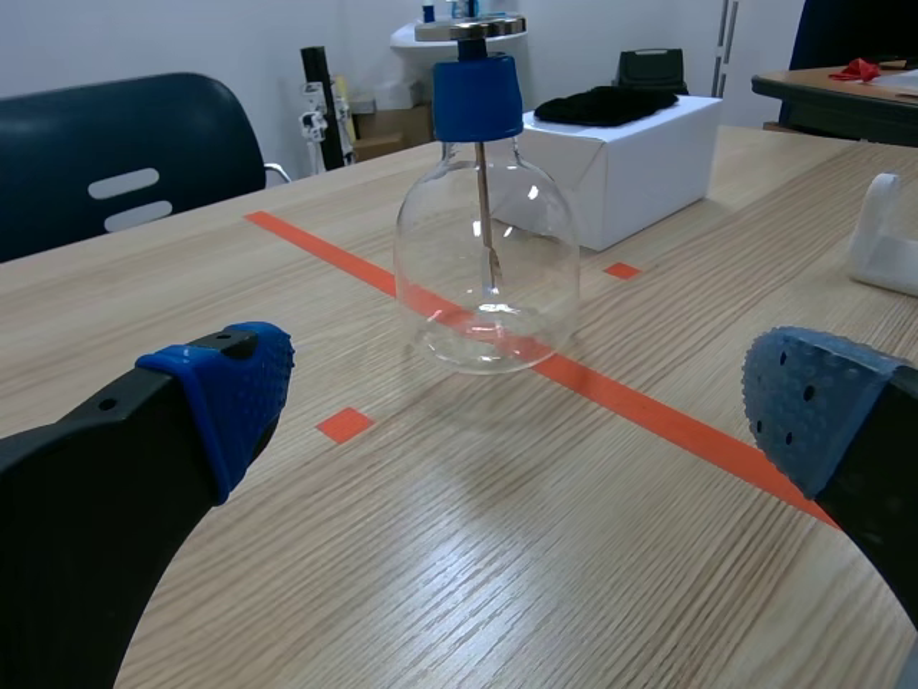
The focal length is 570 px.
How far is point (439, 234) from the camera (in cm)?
25.1
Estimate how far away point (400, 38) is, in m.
2.148
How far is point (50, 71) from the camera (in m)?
1.554
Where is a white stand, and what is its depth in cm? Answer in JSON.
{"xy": [881, 257], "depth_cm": 33.5}
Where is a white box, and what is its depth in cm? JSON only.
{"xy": [626, 175], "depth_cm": 38.5}
